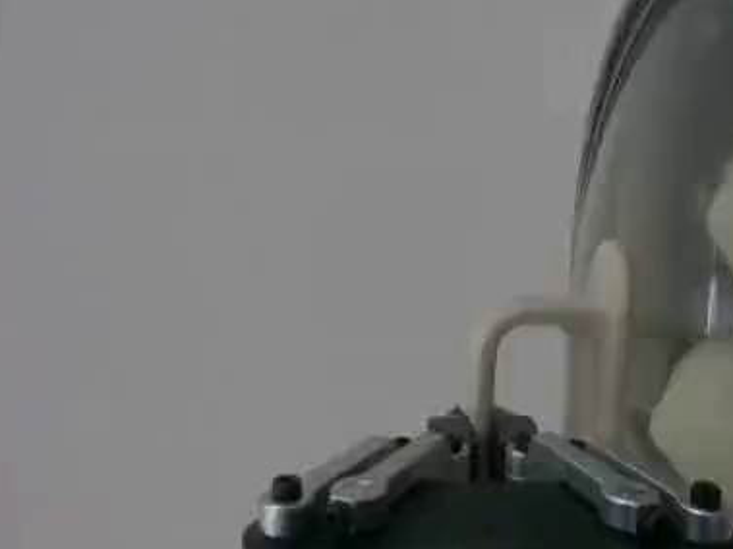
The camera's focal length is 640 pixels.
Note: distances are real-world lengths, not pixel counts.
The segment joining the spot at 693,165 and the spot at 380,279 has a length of 27.1 cm.
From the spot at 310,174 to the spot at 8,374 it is 27.6 cm.
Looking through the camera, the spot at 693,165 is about 26.2 cm away.
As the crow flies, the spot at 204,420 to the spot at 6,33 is 32.5 cm.
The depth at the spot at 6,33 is 50.7 cm.
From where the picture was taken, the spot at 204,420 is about 51.2 cm away.
